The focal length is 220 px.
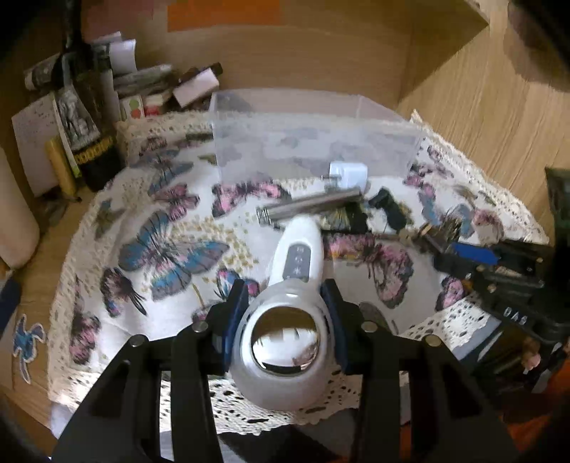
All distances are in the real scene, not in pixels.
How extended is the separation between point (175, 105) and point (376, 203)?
32.0 cm

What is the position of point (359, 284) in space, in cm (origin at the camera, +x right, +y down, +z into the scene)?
(5.5, 4.0, 15.2)

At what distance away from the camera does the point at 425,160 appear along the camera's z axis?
1.088 feet

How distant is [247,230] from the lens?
0.595 feet

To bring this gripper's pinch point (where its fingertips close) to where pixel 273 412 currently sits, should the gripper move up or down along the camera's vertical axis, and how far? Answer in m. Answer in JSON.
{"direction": "down", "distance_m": 0.063}

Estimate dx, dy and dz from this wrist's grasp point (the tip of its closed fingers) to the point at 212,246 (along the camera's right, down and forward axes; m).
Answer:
(-0.057, -0.022, 0.035)

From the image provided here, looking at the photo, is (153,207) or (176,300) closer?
(176,300)

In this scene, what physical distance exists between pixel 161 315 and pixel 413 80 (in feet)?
1.97

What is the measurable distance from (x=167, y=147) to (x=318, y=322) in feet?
0.98

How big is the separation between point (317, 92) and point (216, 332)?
1.161 feet

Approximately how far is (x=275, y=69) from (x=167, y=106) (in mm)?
214

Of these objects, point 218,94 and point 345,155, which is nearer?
point 345,155

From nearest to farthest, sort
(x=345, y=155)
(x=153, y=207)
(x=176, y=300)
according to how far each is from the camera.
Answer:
1. (x=176, y=300)
2. (x=153, y=207)
3. (x=345, y=155)

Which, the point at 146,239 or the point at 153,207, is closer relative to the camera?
the point at 146,239

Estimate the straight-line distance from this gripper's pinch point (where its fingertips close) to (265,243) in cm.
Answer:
5.2

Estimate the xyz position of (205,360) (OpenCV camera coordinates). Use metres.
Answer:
(-0.028, 0.045, 0.063)

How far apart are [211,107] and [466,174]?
43.7cm

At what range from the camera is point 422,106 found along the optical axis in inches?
14.25

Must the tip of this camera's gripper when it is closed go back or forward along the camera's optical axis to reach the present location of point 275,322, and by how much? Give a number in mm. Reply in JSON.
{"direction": "back", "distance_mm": 47}

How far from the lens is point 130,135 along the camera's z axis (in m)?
0.24

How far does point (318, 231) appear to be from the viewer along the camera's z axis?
0.541 feet

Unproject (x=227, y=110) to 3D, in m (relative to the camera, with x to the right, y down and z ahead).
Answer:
(-0.088, -0.184, 0.292)

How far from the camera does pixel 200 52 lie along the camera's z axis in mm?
273

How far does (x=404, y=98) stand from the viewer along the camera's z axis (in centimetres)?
40.6

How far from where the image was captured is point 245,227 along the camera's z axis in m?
0.18

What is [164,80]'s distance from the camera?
22.3cm

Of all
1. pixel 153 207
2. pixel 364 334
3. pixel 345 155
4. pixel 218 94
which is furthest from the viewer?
pixel 218 94
